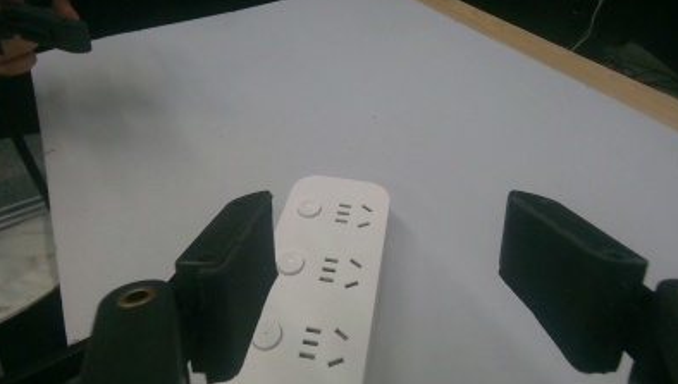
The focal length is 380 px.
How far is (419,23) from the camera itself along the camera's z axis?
0.521 m

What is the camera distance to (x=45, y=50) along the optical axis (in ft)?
1.484

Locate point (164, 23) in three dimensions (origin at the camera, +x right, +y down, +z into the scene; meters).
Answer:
(-0.246, -0.238, 0.530)

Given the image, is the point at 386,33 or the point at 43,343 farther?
the point at 386,33

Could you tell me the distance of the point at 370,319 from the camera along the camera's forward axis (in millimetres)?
191

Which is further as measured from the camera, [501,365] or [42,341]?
[42,341]

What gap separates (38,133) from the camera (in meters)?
0.435

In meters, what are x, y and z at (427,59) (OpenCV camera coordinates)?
(0.107, -0.160, 0.448)

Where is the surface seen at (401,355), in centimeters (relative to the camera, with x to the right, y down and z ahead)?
(3.6, 9.3, 21.1)

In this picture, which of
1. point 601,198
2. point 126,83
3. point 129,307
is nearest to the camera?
point 129,307

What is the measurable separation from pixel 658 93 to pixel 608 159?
0.485ft

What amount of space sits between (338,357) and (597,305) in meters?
0.134

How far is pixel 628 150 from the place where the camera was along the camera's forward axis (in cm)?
33.5

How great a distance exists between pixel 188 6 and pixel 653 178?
59.5 centimetres

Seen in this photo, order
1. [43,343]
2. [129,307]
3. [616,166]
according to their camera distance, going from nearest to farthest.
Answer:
[129,307] → [43,343] → [616,166]

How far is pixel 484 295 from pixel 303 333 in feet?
0.397

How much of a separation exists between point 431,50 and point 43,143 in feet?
1.383

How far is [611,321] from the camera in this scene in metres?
0.068

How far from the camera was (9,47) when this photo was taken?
1.037ft

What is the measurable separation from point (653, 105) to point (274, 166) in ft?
1.294

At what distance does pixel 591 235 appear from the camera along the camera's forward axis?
0.075 m

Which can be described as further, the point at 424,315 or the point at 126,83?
the point at 126,83

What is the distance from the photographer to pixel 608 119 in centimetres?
36.8
